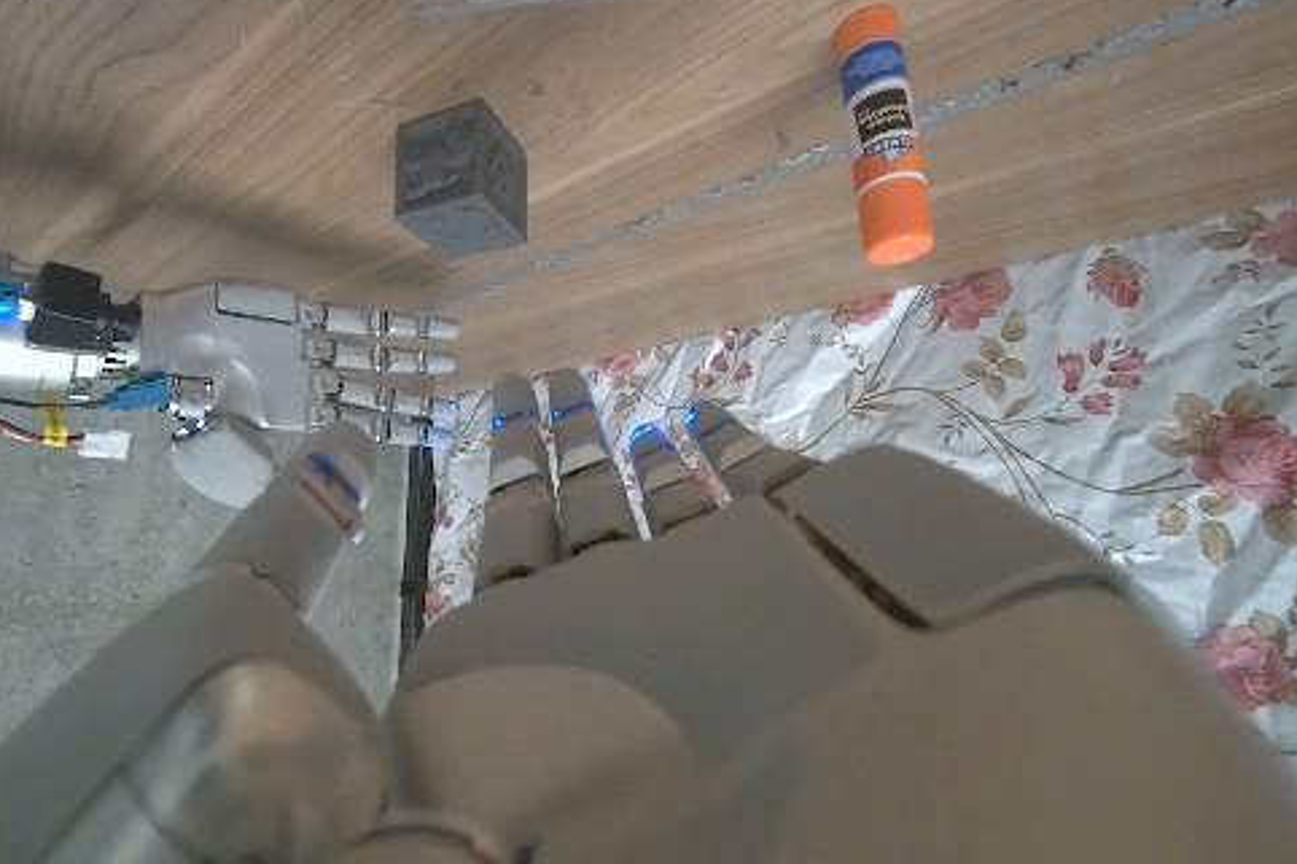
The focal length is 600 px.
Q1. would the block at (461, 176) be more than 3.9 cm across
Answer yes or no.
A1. yes

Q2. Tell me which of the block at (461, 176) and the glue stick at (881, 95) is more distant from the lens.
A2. the block

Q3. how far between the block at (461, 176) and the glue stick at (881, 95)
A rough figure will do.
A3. approx. 0.20 m

